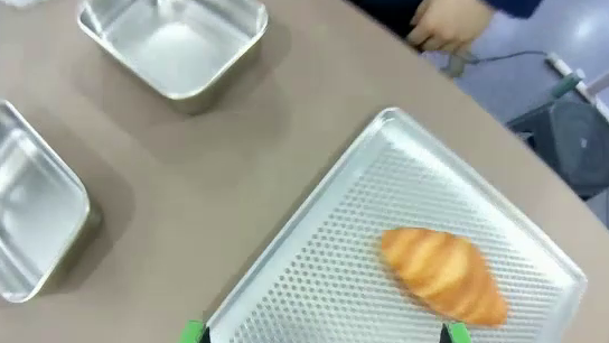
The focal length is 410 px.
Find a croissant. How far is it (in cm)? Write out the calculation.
Pixel: (441, 267)
Opposite edges: (433, 309), (457, 236)
Apparent size = √((457 - 433)² + (309 - 236)²) = 77 px
Actual size ≈ 6.9 cm
Depth = focal length · actual size / apparent size = 410 · 6.9 / 77 = 36.7 cm
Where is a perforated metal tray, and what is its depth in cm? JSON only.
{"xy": [319, 315], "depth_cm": 36.1}
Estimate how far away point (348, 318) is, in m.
0.364
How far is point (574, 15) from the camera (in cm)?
171.1
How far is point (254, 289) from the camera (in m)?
0.356
